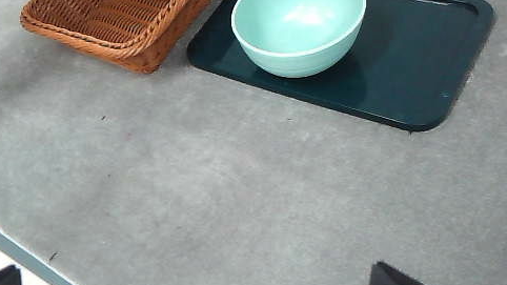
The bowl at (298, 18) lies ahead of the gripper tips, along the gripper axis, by 39.9 centimeters.
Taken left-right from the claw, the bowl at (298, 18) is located 10.4 centimeters to the right.
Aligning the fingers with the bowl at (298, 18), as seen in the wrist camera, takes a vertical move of 3.6 centimeters up.
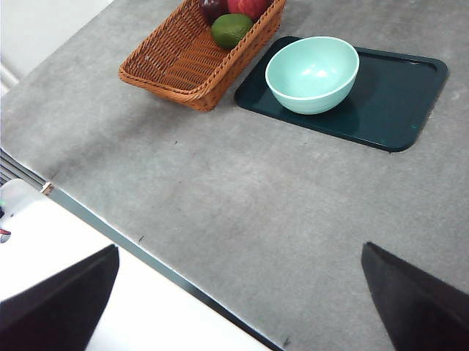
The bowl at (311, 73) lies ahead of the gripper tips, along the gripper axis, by 39.9 centimeters.
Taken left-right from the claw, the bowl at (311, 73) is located 10.4 centimeters to the right.
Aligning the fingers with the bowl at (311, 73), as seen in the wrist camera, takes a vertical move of 3.5 centimeters up.
